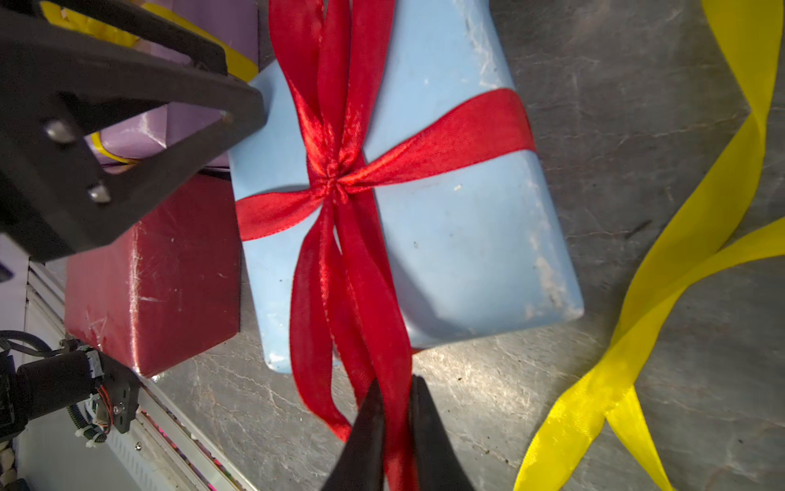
To line the red ribbon at (331,50) up vertically with the yellow ribbon at (685,256) in the picture, must the red ribbon at (331,50) slide to the right?
=> Yes.
Is the yellow ribbon at (685,256) closer to the image's left edge than to its right edge?
=> No.
